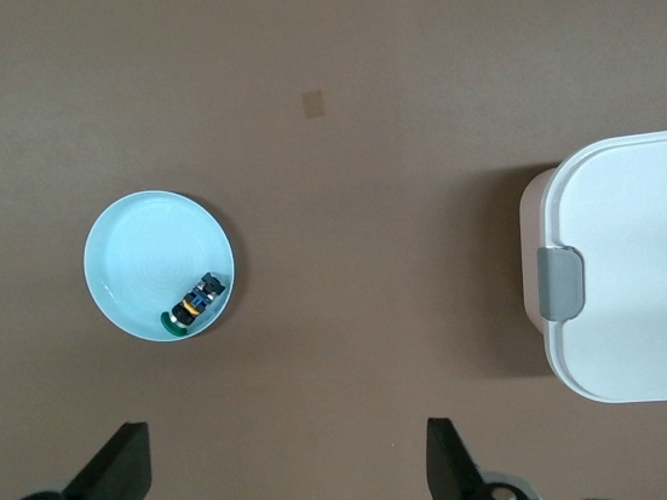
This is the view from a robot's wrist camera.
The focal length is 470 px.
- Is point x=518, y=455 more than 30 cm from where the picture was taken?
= yes
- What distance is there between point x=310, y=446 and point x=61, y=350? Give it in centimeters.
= 34.7
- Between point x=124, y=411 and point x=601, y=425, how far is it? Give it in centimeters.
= 61.1
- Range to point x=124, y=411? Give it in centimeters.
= 60.6
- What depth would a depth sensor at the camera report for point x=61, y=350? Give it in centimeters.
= 59.6
